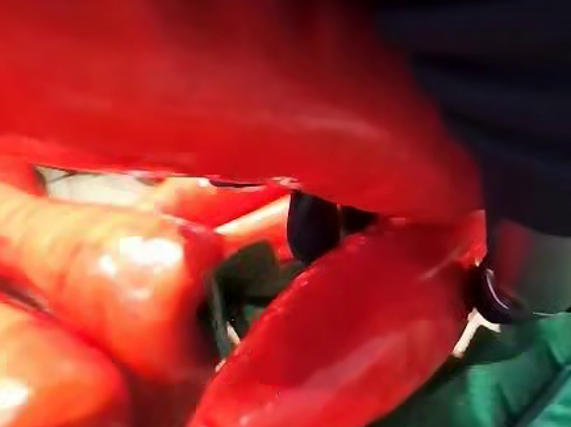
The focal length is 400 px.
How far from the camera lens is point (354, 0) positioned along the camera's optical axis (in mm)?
55

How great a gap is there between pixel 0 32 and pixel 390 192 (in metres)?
0.059

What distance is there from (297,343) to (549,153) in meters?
0.055

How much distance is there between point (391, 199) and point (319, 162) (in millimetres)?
18

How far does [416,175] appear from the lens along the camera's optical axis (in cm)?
6.8

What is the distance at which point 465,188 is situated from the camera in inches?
2.88

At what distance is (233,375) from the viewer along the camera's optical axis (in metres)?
0.078

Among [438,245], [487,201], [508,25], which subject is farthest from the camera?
[438,245]

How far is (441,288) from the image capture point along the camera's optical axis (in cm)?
9.3

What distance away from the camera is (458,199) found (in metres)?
0.075

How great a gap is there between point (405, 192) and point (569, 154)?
25 mm

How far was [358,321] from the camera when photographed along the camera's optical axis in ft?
0.273

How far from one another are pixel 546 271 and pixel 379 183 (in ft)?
0.120

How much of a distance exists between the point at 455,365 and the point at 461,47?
3.64 inches

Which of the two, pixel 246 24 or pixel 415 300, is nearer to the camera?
pixel 246 24

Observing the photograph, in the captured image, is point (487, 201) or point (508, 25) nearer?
point (508, 25)

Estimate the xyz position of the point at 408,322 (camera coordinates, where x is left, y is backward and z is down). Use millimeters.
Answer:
(-27, -85, 24)

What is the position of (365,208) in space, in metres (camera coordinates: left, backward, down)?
(-0.015, -0.076, -0.001)

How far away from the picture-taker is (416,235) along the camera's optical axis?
0.324 feet

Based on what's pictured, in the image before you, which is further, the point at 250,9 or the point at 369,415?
the point at 369,415

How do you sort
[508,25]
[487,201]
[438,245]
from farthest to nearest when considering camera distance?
[438,245] > [487,201] > [508,25]

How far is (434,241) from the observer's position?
0.098m

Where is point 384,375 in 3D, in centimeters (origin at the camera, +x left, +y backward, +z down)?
(-2.1, -8.1, 3.4)
